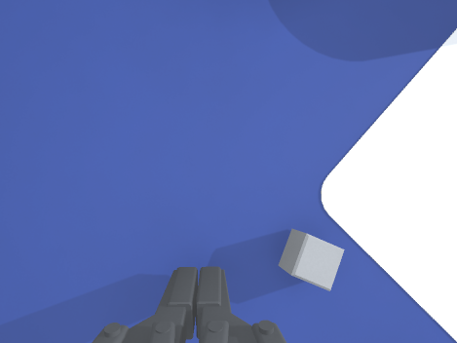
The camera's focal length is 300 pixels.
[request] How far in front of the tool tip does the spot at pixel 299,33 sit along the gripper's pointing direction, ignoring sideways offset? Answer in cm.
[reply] About 4 cm
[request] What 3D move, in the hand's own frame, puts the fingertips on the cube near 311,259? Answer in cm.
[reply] Right 5 cm, up 1 cm and back 0 cm
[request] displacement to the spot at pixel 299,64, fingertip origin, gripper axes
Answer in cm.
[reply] Right 5 cm, up 10 cm and forward 4 cm
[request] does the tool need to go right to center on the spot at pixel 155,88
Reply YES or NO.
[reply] NO
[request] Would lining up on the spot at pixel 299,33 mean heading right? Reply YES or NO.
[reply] YES
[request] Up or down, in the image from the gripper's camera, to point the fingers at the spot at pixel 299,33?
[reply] Up
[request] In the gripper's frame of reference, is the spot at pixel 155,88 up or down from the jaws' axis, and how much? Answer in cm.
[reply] Up 8 cm
